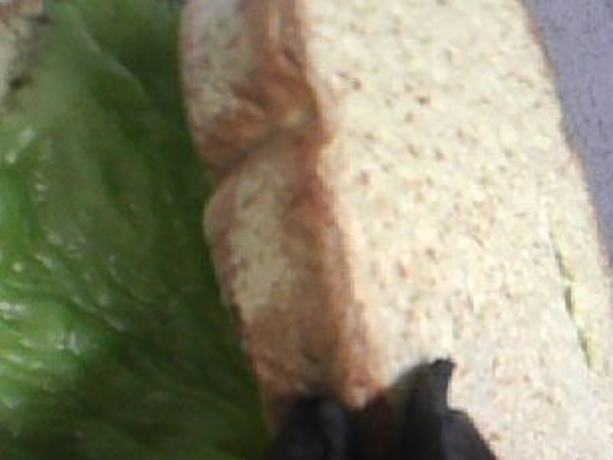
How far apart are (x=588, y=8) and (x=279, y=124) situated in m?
0.323

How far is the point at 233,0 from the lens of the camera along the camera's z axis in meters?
0.128

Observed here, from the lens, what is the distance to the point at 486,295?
14.7 centimetres

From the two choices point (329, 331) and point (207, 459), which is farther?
point (207, 459)

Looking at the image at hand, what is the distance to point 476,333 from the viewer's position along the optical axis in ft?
0.469

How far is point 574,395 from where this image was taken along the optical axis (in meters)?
0.171

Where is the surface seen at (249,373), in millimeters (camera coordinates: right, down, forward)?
(-9, 24, 161)

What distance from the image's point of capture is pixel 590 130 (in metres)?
0.378

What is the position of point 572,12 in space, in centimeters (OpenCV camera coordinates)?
(10.9, -8.9, 39.7)

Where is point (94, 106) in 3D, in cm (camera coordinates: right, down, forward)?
(-3.4, -2.0, 16.4)

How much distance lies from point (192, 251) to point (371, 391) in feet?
0.178

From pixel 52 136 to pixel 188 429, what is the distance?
5.2 centimetres

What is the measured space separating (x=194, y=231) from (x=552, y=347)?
0.064m

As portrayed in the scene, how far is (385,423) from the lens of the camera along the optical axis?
0.118m

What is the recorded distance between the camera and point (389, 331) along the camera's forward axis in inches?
4.81

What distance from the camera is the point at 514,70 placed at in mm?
171

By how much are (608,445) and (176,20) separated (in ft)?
0.363

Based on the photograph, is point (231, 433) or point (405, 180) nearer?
point (405, 180)

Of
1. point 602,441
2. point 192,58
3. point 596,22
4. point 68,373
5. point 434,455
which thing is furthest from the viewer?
point 596,22

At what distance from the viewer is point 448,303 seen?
0.137 meters

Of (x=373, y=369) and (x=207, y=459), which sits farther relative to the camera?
(x=207, y=459)

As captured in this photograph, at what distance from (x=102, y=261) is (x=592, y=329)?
9.1cm

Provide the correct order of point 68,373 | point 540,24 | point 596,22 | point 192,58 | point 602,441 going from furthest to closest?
1. point 596,22
2. point 540,24
3. point 602,441
4. point 68,373
5. point 192,58
